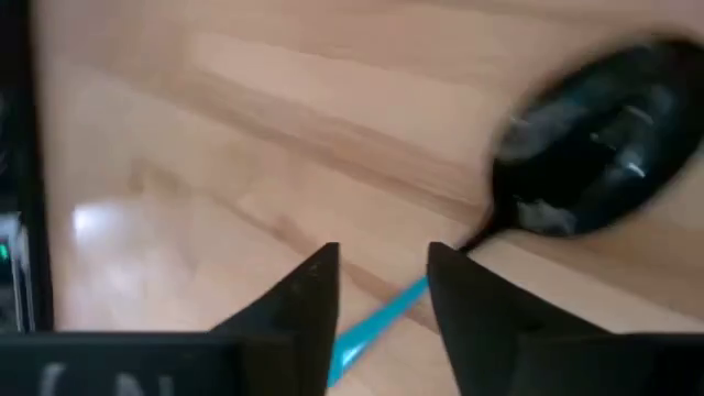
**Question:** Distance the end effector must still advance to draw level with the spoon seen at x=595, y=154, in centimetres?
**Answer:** 1.0 cm

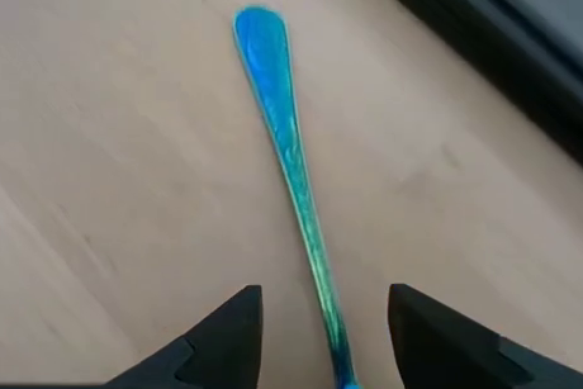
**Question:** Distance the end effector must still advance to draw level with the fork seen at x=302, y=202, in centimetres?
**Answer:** 1.9 cm

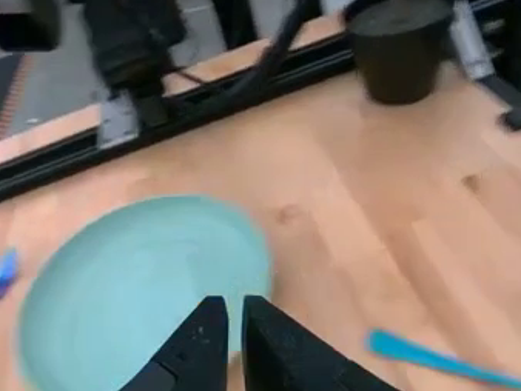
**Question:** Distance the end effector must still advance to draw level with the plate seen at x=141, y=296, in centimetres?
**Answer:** 34.2 cm

